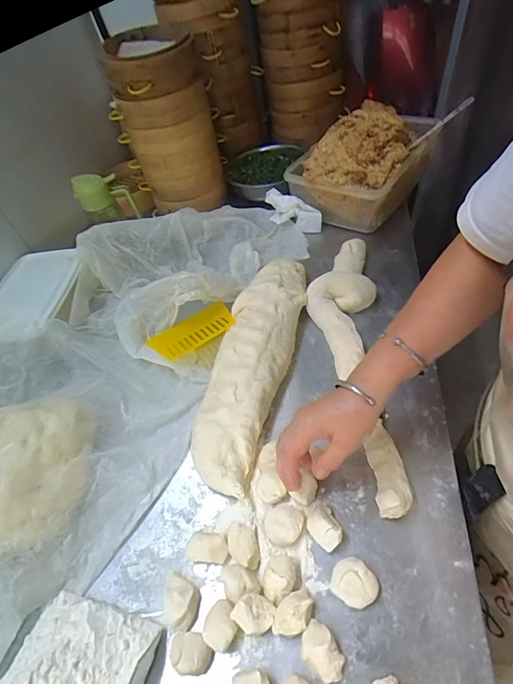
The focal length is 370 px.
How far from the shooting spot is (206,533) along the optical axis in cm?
41.6

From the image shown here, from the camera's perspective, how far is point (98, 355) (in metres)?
0.595

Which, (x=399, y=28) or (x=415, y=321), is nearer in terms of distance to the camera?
(x=415, y=321)

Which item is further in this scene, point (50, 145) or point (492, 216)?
point (50, 145)

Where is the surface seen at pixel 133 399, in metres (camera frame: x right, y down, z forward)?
(-0.180, 0.085, 0.548)

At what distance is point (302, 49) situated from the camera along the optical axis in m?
0.792

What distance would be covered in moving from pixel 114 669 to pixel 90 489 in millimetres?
184

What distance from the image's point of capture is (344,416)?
35.6cm

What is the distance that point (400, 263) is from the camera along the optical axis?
665 millimetres

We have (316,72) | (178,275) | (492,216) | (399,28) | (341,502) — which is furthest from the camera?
(399,28)

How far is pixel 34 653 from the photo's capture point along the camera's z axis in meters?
0.357

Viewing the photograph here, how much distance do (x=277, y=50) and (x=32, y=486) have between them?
3.009 feet

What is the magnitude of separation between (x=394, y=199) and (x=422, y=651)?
2.261 feet

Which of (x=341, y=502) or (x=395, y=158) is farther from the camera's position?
(x=395, y=158)

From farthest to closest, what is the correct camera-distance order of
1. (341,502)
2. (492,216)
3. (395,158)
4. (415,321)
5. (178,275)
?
(395,158) → (178,275) → (341,502) → (415,321) → (492,216)

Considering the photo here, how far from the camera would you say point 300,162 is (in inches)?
29.87

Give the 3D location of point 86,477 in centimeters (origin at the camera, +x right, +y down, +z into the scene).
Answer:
(-21.1, 16.9, 46.2)

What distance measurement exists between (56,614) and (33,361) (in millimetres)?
341

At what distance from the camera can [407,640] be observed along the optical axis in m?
0.346

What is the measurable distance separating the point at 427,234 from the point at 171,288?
92.6cm

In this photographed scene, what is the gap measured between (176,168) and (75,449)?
0.596 meters

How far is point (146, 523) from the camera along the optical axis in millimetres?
453

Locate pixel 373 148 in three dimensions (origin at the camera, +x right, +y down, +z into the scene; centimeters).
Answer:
(22.0, -36.5, 70.1)
